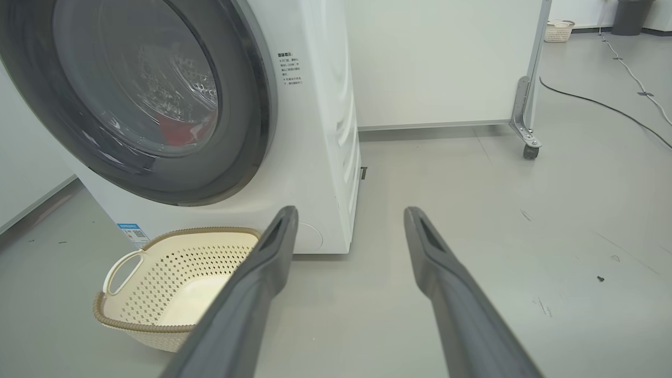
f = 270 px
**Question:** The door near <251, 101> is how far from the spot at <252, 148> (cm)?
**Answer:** Somewhere around 7.6 cm.

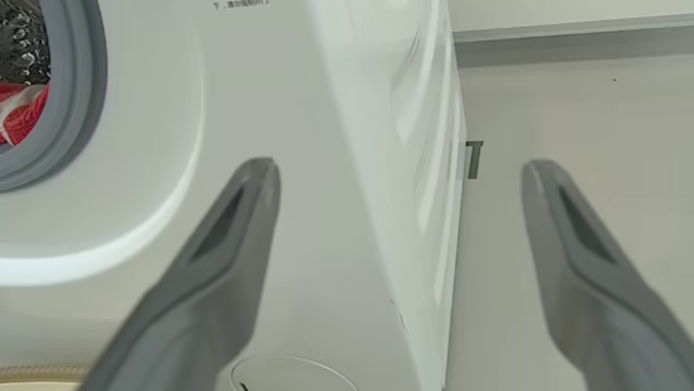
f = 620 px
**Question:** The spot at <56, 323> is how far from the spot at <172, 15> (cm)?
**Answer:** Somewhere around 31.8 cm.

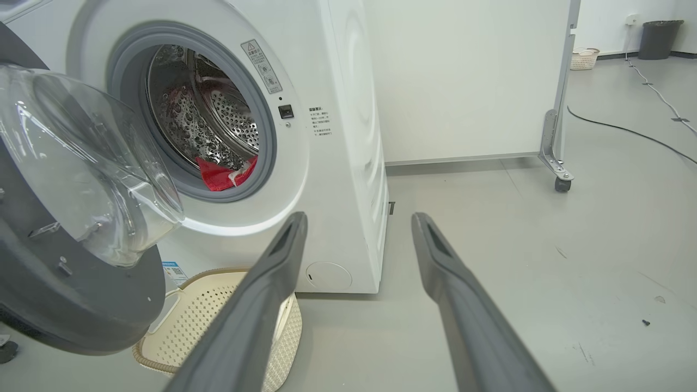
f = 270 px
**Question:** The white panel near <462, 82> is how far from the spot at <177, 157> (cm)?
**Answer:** Somewhere around 87.8 cm.

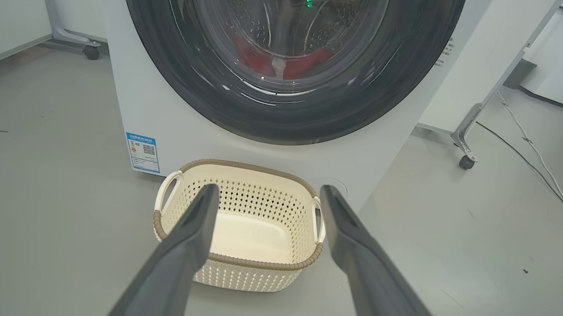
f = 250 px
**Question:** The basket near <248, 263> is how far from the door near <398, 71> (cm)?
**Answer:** Somewhere around 37.1 cm.

